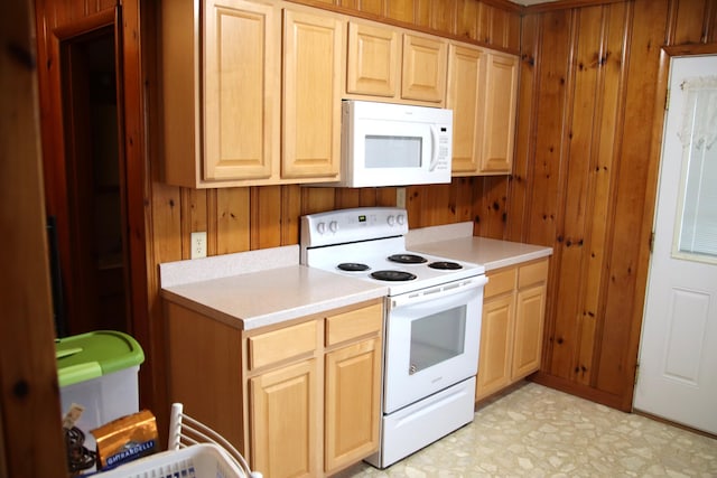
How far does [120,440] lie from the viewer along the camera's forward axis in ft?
3.99

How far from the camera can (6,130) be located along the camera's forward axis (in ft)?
2.04

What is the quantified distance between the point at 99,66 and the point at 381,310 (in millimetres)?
2401

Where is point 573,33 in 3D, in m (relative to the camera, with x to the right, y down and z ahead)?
(1.28, -1.23, 3.49)

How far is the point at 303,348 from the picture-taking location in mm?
2270

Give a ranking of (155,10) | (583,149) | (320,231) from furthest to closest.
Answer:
(583,149)
(320,231)
(155,10)

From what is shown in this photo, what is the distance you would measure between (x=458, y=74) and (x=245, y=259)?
156cm

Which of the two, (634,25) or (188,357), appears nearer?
(188,357)

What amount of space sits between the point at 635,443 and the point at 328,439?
1.72m

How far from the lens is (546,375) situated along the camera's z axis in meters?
3.79

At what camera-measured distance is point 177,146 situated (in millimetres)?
2270

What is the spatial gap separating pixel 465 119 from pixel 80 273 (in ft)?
7.60

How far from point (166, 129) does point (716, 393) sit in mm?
3076

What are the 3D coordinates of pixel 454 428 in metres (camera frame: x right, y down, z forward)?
(0.51, 1.00, 3.09)

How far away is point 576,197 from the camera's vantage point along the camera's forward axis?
3553 millimetres

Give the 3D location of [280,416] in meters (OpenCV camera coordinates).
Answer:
(-0.30, 0.69, 2.25)

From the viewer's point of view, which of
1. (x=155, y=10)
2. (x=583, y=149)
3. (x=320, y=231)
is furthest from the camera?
(x=583, y=149)

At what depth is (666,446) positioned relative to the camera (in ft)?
10.1

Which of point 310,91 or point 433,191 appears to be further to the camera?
point 433,191

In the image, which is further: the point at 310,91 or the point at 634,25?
the point at 634,25

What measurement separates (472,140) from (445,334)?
1170 mm

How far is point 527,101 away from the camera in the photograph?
370cm

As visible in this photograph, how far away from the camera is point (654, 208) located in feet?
10.6
